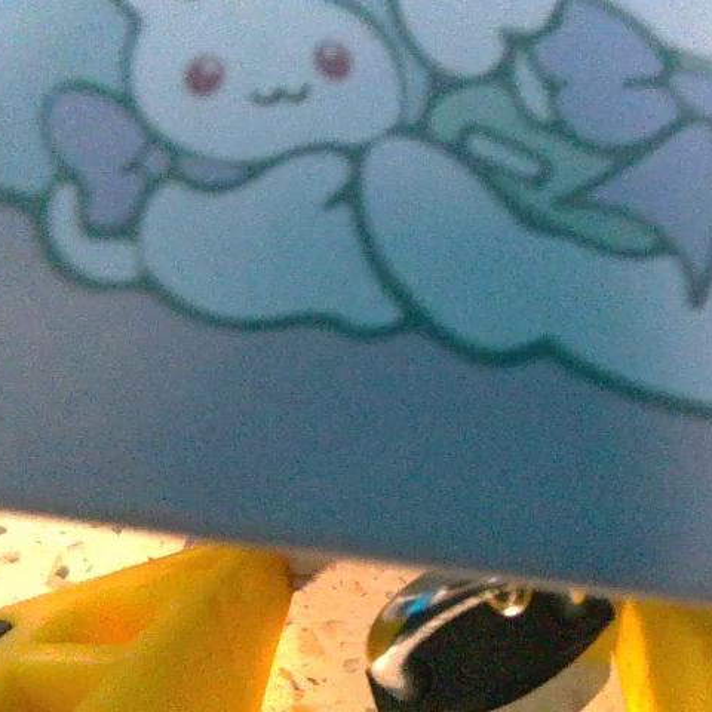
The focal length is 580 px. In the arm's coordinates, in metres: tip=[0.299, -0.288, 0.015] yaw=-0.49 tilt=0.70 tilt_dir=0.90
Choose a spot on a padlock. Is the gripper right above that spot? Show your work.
Padlock: pixel (476, 669)
Spot straight below the gripper: (439, 567)
Error right in the picture ≈ 0.003 m
Error up in the picture ≈ -0.011 m
Picture right, in the arm's axes = (cos(yaw), sin(yaw)) = (cos(-0.49), sin(-0.49)) = (0.882, -0.471)
Picture up, in the arm's axes = (-sin(yaw), cos(yaw)) = (0.471, 0.882)
Move = error right · picture right + error up · picture up = 0.003 · (0.882, -0.471) + (-0.011) · (0.471, 0.882) = (-0.003, -0.011) m
New position = tip + move = (0.299, -0.288) + (-0.003, -0.011) = (0.296, -0.299) m
Distance to move = √((-0.003)² + (-0.011)²) = 0.011 m
Lined up (within 0.02 m)? 0.011 < 0.02, so yes
